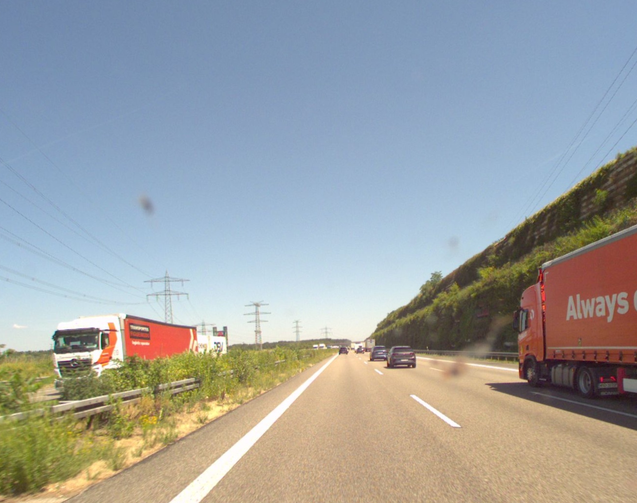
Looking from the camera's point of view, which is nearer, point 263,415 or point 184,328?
point 263,415

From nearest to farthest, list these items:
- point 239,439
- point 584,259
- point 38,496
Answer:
point 38,496 → point 239,439 → point 584,259

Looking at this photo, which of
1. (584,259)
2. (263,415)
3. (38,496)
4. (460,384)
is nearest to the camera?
(38,496)

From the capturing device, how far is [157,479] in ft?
17.4

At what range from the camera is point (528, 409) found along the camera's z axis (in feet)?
33.4

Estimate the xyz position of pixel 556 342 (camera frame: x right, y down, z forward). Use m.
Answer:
(7.30, 2.78, 14.02)

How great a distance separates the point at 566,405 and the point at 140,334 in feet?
81.0

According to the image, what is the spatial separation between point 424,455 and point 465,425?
2595mm

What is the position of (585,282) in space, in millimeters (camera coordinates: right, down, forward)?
(7084, 844, 12376)

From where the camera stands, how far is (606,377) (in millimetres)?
11316

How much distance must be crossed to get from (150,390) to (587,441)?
842 centimetres

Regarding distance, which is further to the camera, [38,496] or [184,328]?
[184,328]

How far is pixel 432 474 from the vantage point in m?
5.13

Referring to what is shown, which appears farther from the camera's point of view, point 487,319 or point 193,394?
point 487,319

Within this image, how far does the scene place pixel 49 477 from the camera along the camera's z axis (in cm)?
504

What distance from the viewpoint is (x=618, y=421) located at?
27.1ft

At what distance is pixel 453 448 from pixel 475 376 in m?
15.6

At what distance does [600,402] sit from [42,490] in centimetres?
1169

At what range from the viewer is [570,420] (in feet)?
28.1

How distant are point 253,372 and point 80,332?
11.5 m

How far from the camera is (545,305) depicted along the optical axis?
49.3ft

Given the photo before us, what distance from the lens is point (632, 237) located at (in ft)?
34.2

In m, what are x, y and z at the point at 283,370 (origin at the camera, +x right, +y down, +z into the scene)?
(-2.01, 6.79, 26.57)
